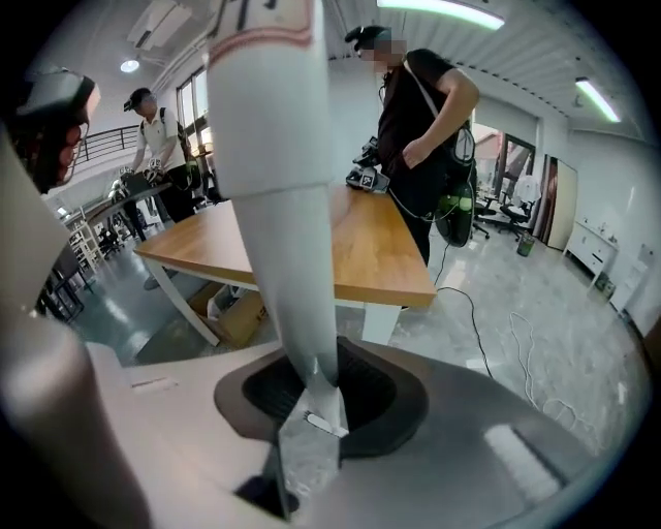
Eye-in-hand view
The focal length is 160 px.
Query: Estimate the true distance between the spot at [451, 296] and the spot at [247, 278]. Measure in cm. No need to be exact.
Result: 148
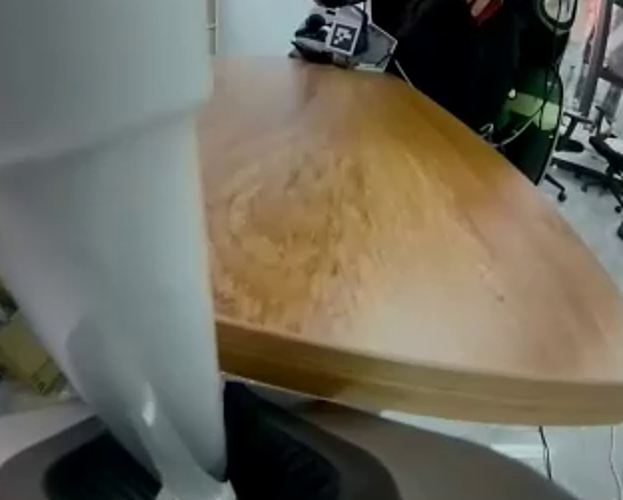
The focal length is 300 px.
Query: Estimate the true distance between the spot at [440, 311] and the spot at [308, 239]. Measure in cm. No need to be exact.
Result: 5
